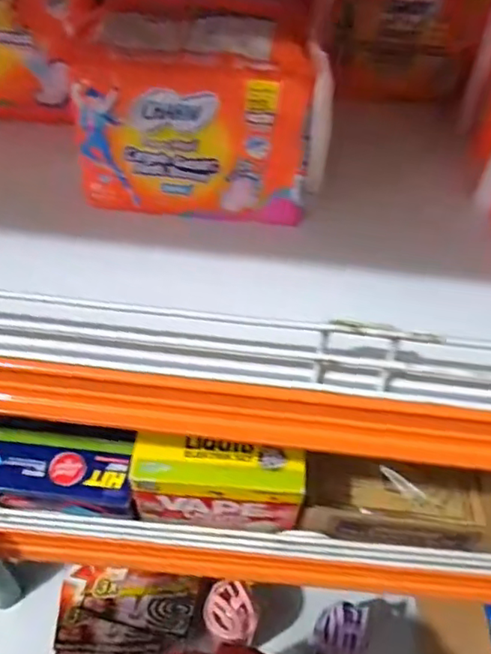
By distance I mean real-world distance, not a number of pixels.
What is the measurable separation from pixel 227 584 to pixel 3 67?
1.830 feet

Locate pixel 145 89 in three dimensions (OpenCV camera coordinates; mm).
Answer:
(-53, -125, 309)

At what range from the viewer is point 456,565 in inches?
17.74

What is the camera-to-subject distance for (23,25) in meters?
0.365

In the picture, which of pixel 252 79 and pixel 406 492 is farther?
pixel 406 492

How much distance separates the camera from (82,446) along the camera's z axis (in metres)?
0.414

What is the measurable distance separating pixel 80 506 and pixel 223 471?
0.113m

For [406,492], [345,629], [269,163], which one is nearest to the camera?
[269,163]

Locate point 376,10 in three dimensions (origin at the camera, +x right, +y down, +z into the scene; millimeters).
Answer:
(94, -228, 424)

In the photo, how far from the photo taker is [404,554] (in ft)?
1.455

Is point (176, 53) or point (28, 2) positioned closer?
point (176, 53)

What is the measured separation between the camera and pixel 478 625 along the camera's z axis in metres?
0.720

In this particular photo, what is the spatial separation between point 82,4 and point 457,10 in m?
0.259

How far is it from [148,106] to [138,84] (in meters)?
0.012

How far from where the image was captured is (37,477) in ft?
1.328

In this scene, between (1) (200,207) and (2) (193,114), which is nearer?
(2) (193,114)

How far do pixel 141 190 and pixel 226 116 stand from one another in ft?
0.238

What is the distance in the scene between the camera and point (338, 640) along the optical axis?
25.37 inches

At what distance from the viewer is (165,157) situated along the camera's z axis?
33.5cm

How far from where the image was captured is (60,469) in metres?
0.405

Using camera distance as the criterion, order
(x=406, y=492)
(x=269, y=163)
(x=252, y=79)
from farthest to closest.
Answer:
(x=406, y=492) > (x=269, y=163) > (x=252, y=79)

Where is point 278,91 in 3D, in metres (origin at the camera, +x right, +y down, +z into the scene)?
(0.017, -0.122, 0.304)

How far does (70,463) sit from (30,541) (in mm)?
96
